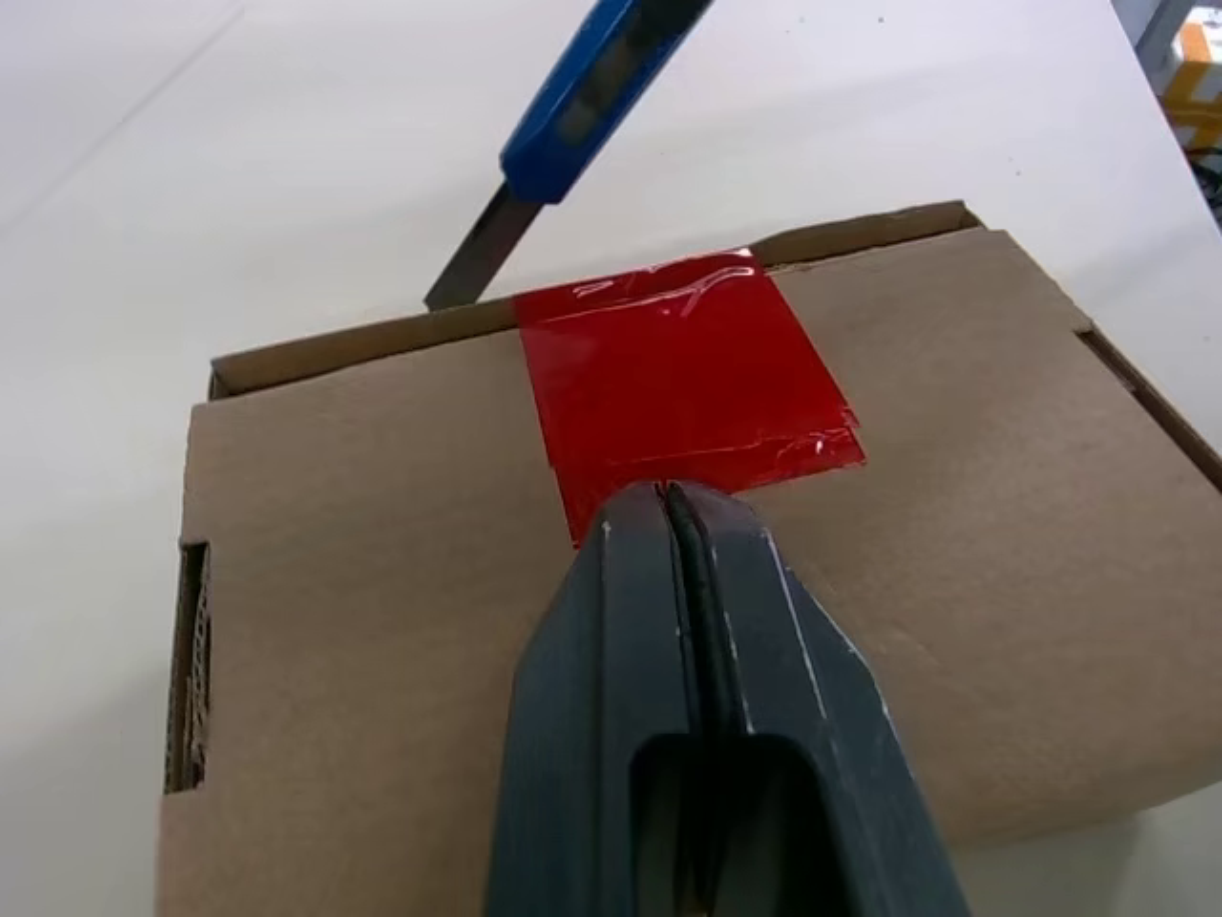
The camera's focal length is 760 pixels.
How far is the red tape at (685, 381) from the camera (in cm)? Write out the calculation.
True size ≈ 4.6 cm
Opposite edges: (541, 422), (813, 345)
Apparent size = √((813 − 541)² + (422 − 345)²) = 283 px
Depth = focal length × true size / apparent size = 760 × 4.6 / 283 = 12.4 cm
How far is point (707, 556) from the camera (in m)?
0.075
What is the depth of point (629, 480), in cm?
11.0
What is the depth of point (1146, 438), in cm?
11.0
